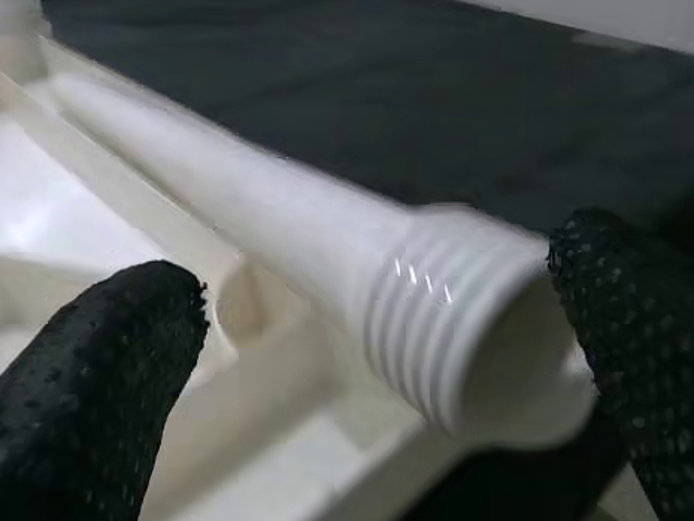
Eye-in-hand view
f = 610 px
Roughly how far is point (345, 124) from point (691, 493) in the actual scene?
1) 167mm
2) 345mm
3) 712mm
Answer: 2
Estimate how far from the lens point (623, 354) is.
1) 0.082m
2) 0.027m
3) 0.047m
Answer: 1
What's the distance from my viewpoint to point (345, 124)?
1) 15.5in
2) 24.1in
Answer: 1
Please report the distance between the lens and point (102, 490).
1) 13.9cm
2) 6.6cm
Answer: 2
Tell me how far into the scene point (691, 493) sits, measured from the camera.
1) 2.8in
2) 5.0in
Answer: 1
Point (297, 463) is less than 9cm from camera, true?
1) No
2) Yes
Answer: 1
